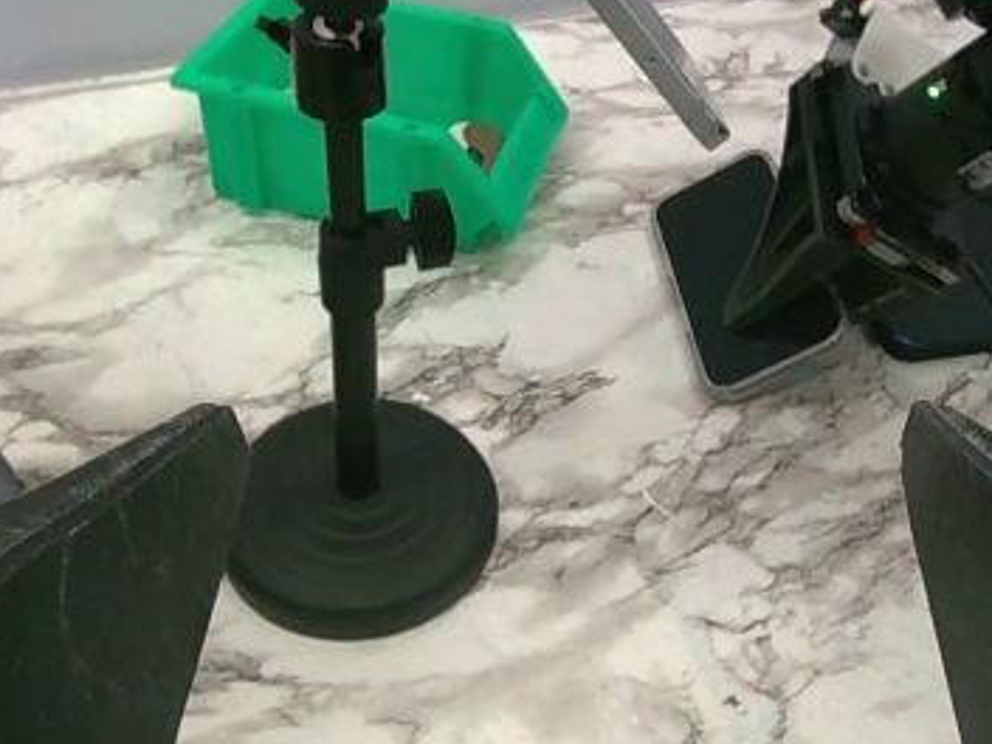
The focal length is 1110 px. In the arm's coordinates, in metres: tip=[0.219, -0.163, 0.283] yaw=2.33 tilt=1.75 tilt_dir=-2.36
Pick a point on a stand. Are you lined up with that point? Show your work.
Stand: at (367, 522)
Spot straight below the gripper: below the picture
Gap right in the picture ~ -0.064 m
Gap up in the picture ~ 0.171 m
Picture right, in the arm's axes = (cos(yaw), sin(yaw)) = (cos(2.33), sin(2.33)) = (-0.688, 0.725)
Picture up, in the arm's axes = (-sin(yaw), cos(yaw)) = (-0.725, -0.688)
Move = gap right * picture right + gap up * picture up = -0.064 * (-0.688, 0.725) + 0.171 * (-0.725, -0.688) = (-0.080, -0.164) m
Goal = tip + move = (0.219, -0.163) + (-0.080, -0.164) = (0.139, -0.327) m
Length of the move = sqrt((-0.080)**2 + (-0.164)**2) = 0.182 m
Lined up (within 0.02 m)? 0.182 >= 0.02, so no
